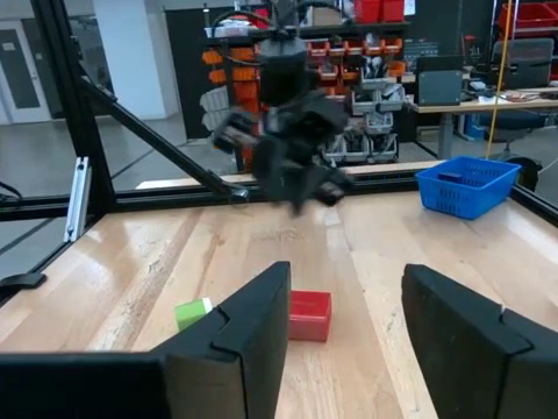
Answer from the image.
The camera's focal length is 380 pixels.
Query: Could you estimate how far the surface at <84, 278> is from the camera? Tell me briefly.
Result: Roughly 501 mm.
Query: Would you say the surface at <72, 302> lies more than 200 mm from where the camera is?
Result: yes
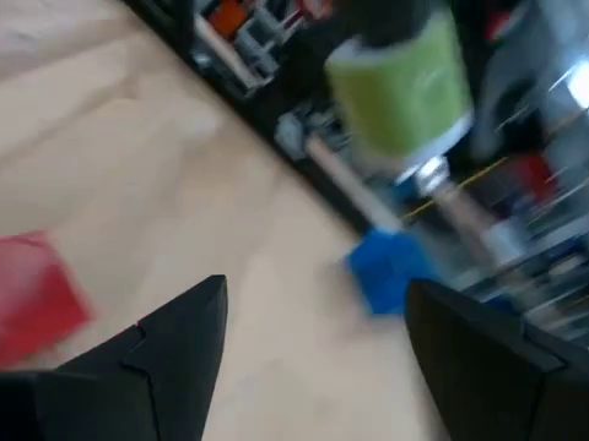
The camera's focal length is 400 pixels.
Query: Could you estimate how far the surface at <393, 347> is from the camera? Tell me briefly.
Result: Roughly 489 mm.
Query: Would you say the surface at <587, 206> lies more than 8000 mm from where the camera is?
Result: no
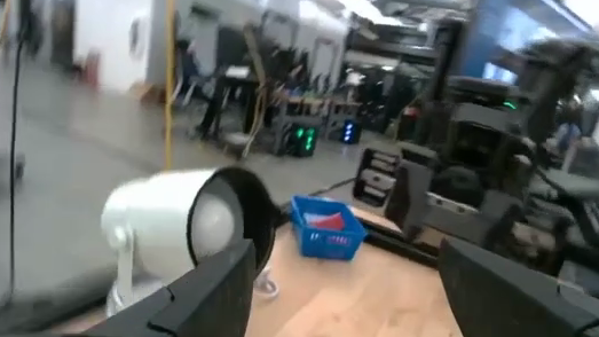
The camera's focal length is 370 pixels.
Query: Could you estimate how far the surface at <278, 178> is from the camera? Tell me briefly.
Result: Roughly 3946 mm.
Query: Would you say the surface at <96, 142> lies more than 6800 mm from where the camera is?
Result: no
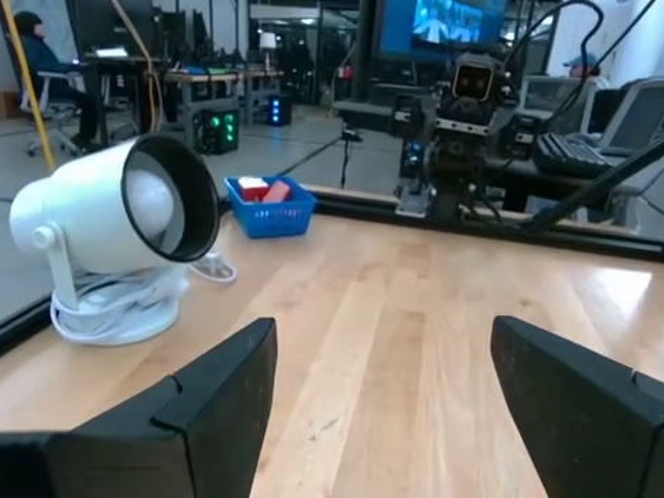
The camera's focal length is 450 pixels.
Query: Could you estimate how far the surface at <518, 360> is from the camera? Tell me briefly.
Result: Roughly 92 mm.
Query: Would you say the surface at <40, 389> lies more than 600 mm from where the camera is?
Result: no
